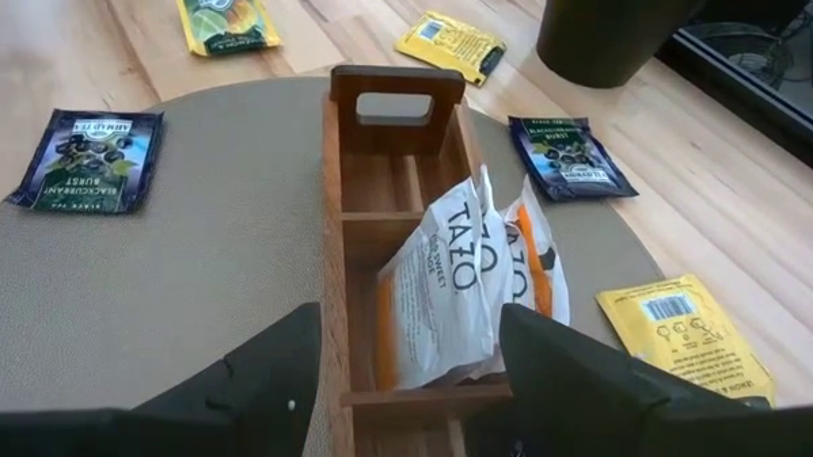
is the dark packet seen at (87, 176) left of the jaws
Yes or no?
Yes.
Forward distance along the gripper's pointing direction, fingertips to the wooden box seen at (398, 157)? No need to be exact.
The forward distance from the fingertips along the gripper's axis to the wooden box seen at (398, 157) is 0.17 m.
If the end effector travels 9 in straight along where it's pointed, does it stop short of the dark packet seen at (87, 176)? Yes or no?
No.
